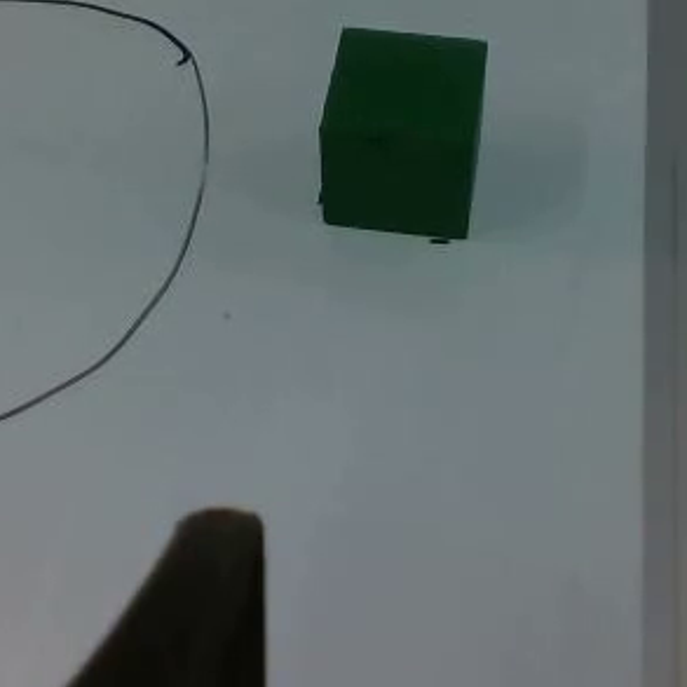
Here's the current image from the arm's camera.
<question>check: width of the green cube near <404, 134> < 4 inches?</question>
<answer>Yes</answer>
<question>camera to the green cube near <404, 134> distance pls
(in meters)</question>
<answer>Roughly 0.445 meters</answer>
